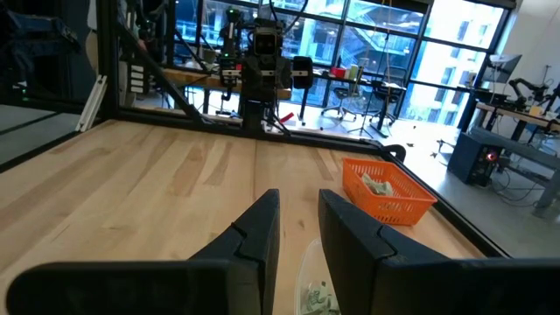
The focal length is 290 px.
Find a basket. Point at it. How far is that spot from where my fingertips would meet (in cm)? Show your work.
Where the fingertips would meet: pixel (306, 204), depth ≈ 10.9 cm
Basket: pixel (401, 208), depth ≈ 44.0 cm
Forward = object depth − fingertip depth = 44.0 − 10.9 = 33.1 cm
Right of the fingertips ≈ 17.9 cm
Down from the fingertips ≈ 6.3 cm
Straight-line distance = √(forward² + right² + down²) = √(33.1² + 17.9² + 6.3²) = 38.2 cm
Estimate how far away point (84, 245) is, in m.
0.311
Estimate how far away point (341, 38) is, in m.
4.237
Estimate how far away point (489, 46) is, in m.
4.277
